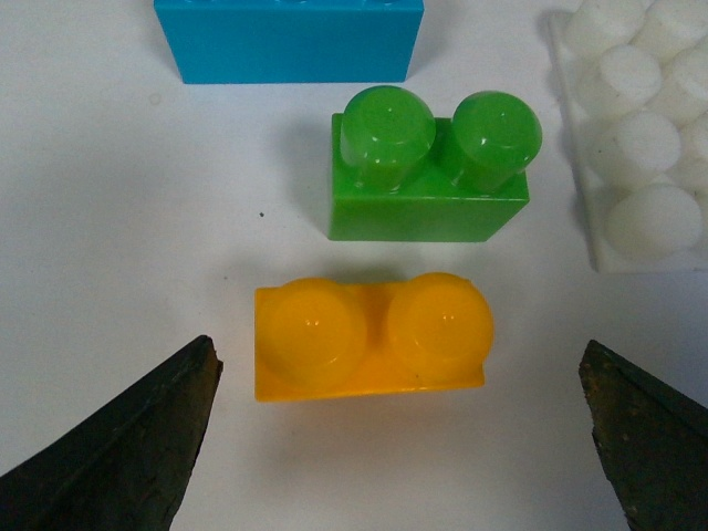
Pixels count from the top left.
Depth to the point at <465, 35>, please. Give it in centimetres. approx. 20.5 cm
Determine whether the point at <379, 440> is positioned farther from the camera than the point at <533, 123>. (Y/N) Y
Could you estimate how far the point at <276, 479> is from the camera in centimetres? approx. 13.9 cm
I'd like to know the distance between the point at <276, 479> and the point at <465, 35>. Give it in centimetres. approx. 20.3 cm
